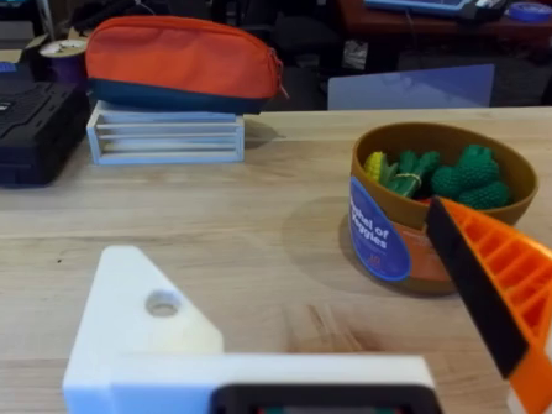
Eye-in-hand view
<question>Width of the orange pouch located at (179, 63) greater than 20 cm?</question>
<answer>No.</answer>
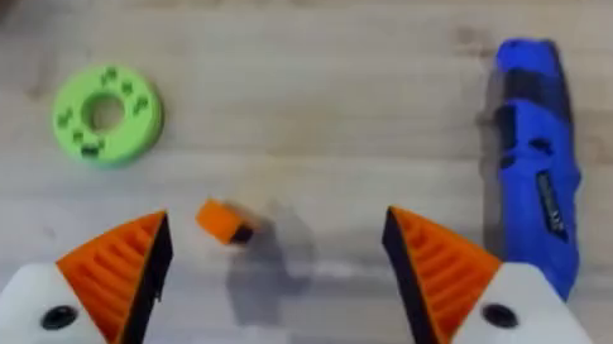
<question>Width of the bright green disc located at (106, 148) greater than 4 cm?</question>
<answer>Yes.</answer>
